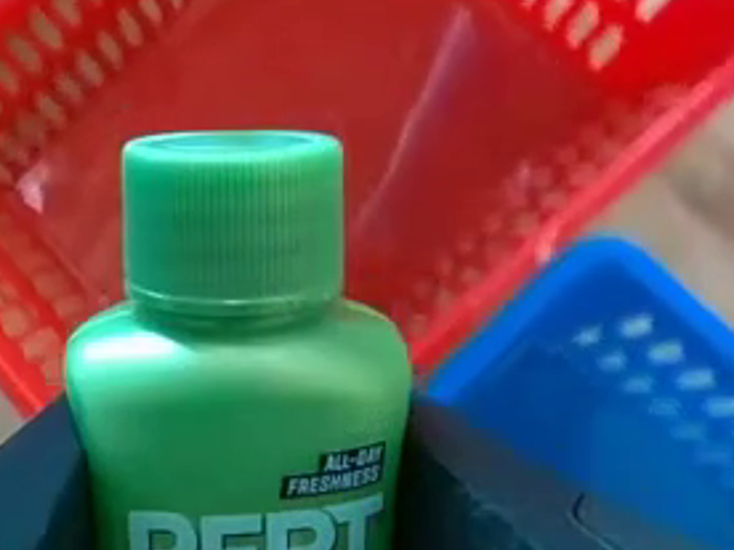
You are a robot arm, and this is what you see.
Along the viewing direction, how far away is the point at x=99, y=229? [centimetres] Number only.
21.9

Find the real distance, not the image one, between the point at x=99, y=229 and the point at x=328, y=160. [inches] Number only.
5.8

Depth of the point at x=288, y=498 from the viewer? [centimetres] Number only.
8.3

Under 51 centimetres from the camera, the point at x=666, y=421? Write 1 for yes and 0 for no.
1

